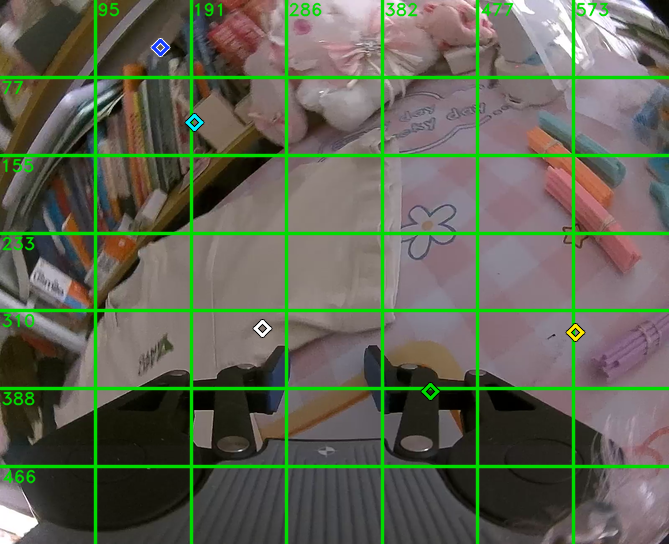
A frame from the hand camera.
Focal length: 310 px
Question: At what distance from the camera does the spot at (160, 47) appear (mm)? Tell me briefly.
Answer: Its depth is about 330 millimeters.

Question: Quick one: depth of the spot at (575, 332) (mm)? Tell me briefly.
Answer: 112 millimeters.

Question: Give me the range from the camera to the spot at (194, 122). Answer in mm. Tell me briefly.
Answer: 354 millimeters.

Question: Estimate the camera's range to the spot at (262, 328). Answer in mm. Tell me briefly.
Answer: About 205 millimeters.

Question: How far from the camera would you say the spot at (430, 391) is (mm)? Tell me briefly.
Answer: It's 78 millimeters away.

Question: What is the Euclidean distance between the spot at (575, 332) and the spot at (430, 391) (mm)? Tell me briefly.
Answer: approx 96 millimeters

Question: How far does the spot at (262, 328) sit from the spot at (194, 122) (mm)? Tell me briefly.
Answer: 312 millimeters

